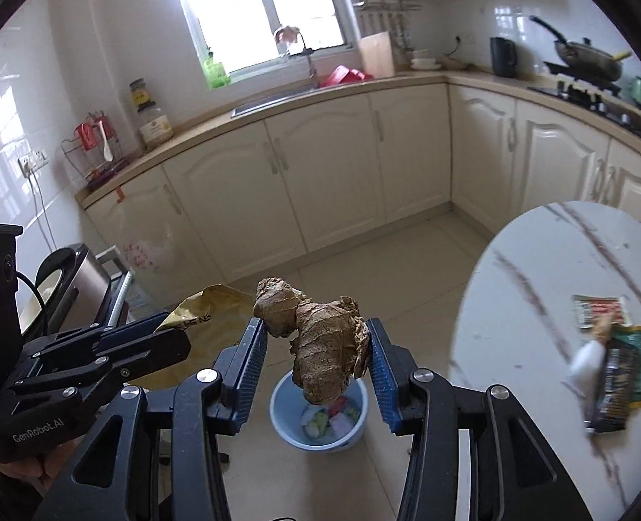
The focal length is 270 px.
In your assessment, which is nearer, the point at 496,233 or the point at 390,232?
the point at 496,233

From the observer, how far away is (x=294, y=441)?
1.998 ft

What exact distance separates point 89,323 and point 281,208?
2.963 feet

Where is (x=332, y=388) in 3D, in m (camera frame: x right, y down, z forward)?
(0.006, 0.057, 0.110)

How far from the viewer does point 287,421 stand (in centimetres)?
69.6

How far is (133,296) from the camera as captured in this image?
770mm

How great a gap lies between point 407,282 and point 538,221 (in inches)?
37.34

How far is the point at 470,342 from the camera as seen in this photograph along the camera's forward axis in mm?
190

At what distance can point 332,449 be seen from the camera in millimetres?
599

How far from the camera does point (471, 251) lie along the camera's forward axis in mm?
1234

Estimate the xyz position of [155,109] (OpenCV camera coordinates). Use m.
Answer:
(-0.902, -0.833, 1.095)

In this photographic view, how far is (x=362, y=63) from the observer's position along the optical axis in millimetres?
1211

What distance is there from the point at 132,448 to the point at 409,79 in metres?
1.318

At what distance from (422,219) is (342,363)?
4.973ft

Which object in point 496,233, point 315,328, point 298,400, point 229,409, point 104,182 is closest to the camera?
point 229,409

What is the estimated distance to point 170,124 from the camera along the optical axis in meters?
1.252

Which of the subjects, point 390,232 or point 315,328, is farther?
point 390,232
